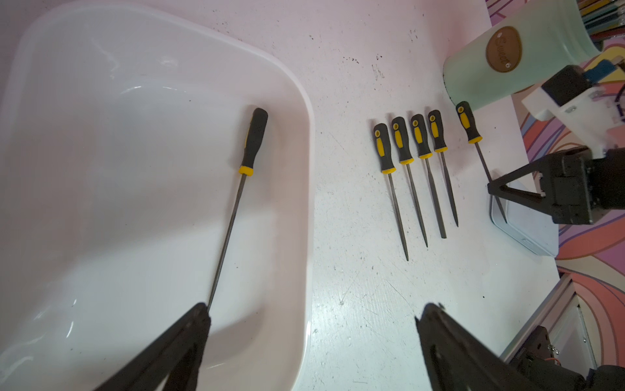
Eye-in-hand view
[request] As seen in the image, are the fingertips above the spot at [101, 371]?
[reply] yes
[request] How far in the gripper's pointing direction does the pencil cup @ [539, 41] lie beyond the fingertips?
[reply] about 27.2 cm
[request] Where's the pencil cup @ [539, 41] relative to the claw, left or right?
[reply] right
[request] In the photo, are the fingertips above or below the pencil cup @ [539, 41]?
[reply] below
